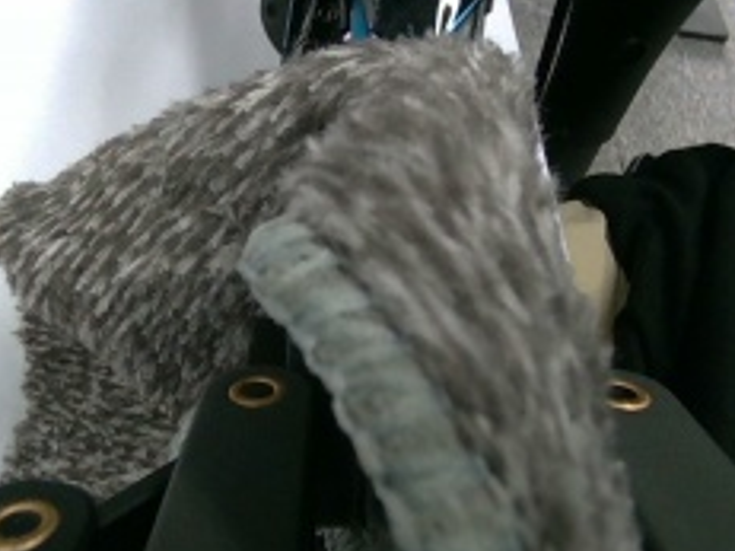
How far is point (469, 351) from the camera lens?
6.5cm

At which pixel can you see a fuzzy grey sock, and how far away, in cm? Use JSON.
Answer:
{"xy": [408, 269], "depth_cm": 6.8}

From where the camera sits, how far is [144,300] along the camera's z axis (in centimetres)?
10.5

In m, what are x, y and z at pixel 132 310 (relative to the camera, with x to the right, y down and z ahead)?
(-0.037, 0.005, 0.107)

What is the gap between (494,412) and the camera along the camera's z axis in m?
0.064

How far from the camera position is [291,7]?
0.496ft

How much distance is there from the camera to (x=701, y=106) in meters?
1.218

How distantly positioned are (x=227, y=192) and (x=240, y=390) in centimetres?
2.9

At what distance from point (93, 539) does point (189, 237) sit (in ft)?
0.153

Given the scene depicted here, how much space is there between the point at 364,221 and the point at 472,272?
12mm

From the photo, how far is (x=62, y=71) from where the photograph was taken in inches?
8.05

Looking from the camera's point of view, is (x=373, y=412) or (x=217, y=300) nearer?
(x=373, y=412)

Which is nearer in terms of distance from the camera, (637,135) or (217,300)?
(217,300)

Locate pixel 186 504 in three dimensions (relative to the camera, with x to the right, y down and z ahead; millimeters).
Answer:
(-17, 21, 64)

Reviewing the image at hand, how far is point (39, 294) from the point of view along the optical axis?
4.37 inches

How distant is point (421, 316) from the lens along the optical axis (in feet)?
0.219

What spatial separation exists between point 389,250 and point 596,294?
0.283 m

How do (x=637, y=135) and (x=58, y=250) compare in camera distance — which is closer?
(x=58, y=250)
